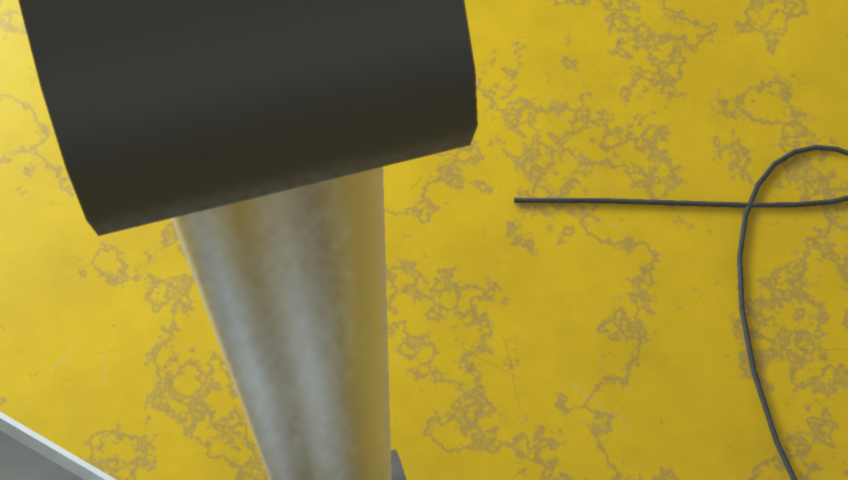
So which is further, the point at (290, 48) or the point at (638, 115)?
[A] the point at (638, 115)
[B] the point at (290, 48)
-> A
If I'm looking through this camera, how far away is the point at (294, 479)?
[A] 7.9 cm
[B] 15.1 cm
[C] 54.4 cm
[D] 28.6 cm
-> C
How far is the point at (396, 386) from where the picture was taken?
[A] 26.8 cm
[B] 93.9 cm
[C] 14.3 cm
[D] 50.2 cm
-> B
